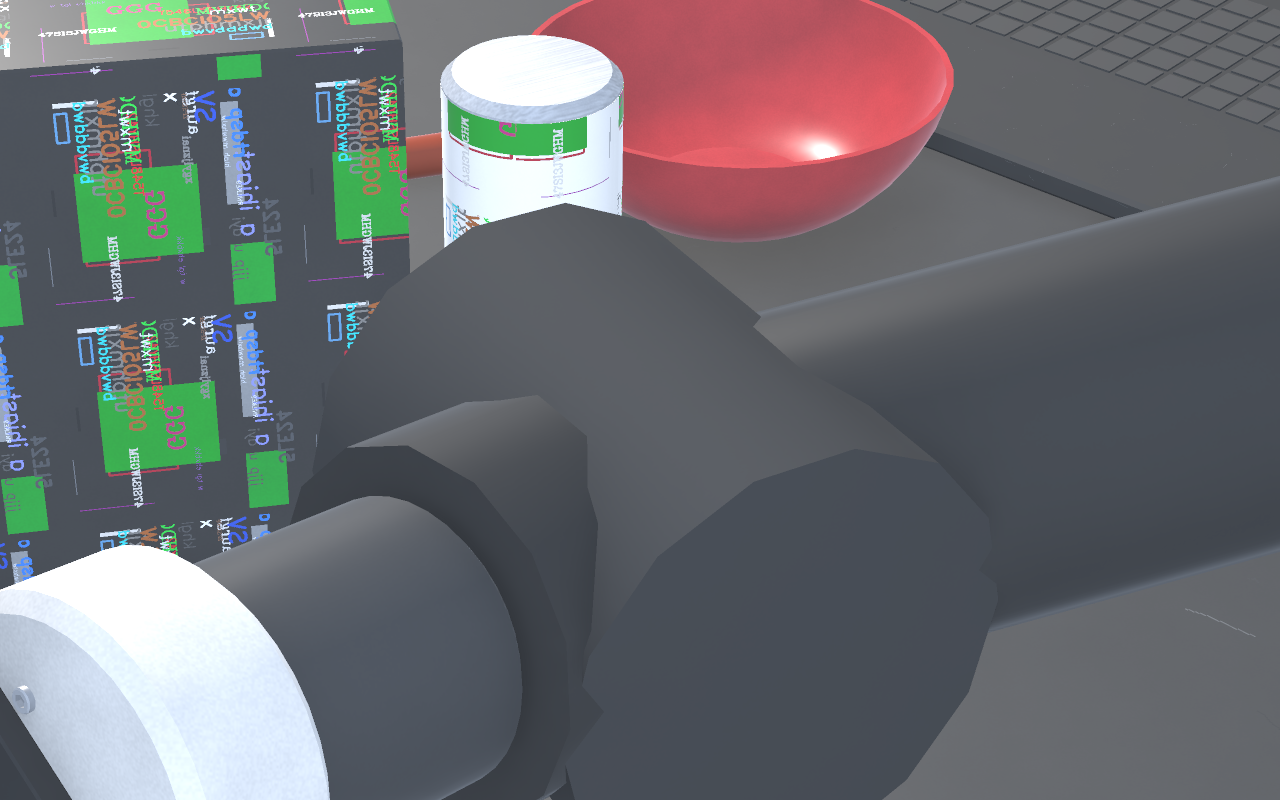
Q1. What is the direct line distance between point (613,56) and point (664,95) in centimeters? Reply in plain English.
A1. A straight line from point (613,56) to point (664,95) would be 2.9 cm long.

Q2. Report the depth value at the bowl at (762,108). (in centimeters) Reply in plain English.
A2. Along the camera's viewing axis, the bowl at (762,108) is 120.1 cm out.

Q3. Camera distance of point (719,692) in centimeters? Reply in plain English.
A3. Seen from the camera, point (719,692) lies at a depth of 54.7 cm.

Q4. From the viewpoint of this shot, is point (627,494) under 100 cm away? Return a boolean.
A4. true

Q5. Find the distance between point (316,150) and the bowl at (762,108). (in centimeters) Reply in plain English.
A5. Point (316,150) and the bowl at (762,108) sit about 41.4 cm from each other.

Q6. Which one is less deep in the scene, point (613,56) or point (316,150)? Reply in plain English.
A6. Of the two, point (613,56) and point (316,150), the one nearest the camera is point (316,150).

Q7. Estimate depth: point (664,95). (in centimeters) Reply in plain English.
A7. The estimated depth of point (664,95) from the camera is 119.9 cm.

